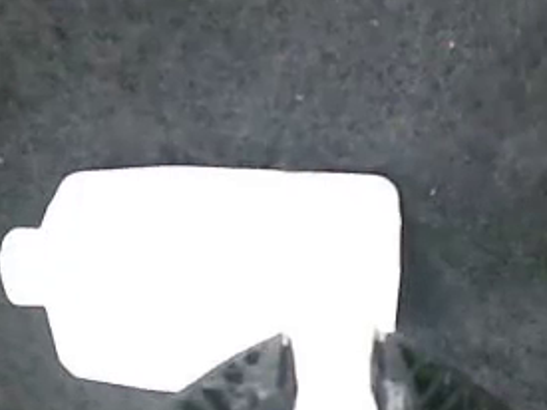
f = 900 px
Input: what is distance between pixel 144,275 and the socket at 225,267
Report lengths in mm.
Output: 12 mm
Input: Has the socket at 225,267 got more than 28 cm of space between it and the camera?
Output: no
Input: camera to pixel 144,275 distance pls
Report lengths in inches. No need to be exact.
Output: 5 in
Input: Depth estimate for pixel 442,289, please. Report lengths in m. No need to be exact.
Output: 0.14 m
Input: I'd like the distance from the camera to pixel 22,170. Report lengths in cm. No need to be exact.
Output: 14 cm
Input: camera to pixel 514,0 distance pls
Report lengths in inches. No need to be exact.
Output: 4 in
